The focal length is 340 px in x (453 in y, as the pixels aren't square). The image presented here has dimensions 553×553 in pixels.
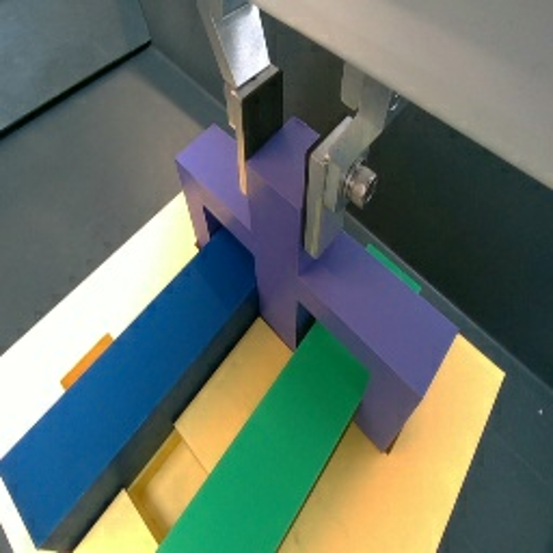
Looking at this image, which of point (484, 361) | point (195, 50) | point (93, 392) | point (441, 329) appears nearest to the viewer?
point (441, 329)

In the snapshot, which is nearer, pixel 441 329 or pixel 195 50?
pixel 441 329

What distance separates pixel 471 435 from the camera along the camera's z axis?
0.618 feet

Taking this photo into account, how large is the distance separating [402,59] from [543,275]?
22.8cm

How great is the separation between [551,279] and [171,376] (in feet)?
0.82

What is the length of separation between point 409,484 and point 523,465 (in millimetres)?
119

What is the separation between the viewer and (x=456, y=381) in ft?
0.66

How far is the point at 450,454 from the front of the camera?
184mm

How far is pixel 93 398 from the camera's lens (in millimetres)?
163

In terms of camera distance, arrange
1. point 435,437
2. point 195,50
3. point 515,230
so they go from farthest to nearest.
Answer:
point 195,50 > point 515,230 > point 435,437

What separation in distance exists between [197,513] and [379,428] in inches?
3.64

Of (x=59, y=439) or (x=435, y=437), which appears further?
(x=435, y=437)

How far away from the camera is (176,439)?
0.648ft

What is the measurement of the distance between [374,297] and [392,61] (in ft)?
0.30

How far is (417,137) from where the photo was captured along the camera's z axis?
0.24 meters

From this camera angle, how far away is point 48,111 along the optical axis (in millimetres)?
372

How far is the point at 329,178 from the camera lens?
4.48 inches

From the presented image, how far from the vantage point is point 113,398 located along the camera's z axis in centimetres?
16.3

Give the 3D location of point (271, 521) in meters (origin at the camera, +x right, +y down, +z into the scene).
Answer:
(0.000, 0.079, 0.144)

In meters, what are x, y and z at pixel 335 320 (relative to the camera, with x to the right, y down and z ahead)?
(0.029, 0.015, 0.150)

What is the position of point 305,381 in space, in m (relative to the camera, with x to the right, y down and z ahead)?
(0.018, 0.040, 0.171)

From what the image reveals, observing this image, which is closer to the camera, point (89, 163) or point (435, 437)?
point (435, 437)
